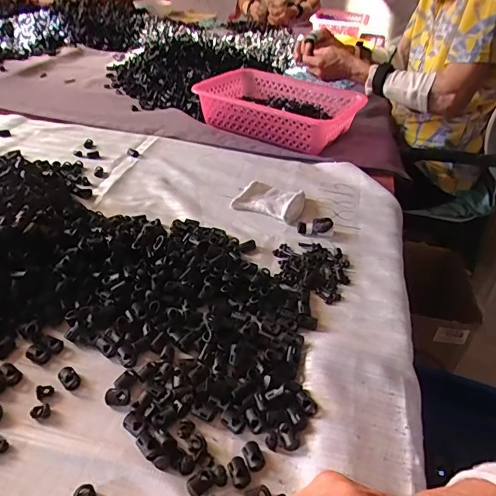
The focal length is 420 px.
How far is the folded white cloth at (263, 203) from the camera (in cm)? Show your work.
Endpoints: (236, 196), (301, 213)
True span ~ 10.0 cm
Apparent span = sqrt((301 - 236)**2 + (213 - 196)**2) = 67 px
Depth = focal length * true span / apparent span = 420 * 10.0 / 67 = 62.7 cm
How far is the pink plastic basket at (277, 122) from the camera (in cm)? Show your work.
Endpoints: (191, 90), (350, 126)
True span ~ 31.9 cm
Apparent span = sqrt((350 - 191)**2 + (126 - 90)**2) = 163 px
Depth = focal length * true span / apparent span = 420 * 31.9 / 163 = 82.2 cm
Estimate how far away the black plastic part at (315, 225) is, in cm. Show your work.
Endpoints: (297, 230), (333, 223)
True span ~ 5.0 cm
Apparent span = sqrt((333 - 297)**2 + (230 - 223)**2) = 37 px
Depth = focal length * true span / apparent span = 420 * 5.0 / 37 = 56.8 cm
